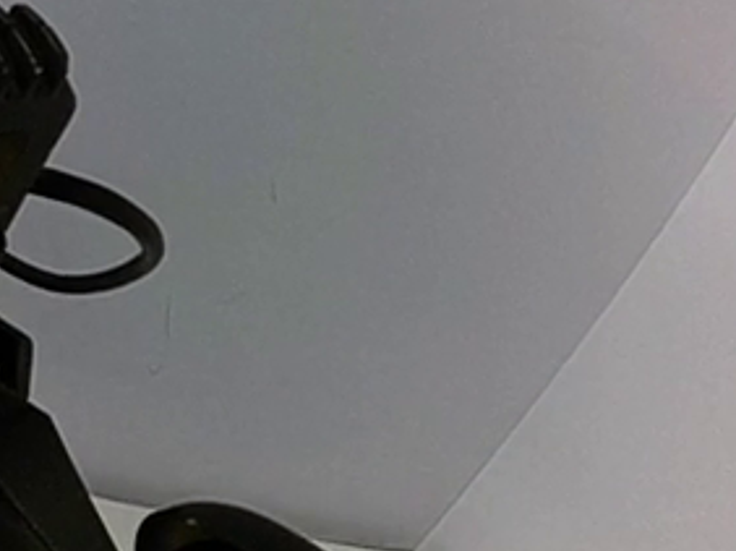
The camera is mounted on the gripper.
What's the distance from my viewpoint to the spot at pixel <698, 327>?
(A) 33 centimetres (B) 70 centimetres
(B) 70 centimetres
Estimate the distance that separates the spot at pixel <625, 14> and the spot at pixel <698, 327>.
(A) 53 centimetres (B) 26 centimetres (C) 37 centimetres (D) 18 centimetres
(B) 26 centimetres
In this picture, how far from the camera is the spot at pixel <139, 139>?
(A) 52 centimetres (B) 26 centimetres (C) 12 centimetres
(A) 52 centimetres
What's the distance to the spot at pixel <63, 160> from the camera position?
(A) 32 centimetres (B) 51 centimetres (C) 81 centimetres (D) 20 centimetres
(B) 51 centimetres
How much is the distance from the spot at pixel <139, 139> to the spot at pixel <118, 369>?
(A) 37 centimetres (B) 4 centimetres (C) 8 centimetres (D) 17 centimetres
(D) 17 centimetres
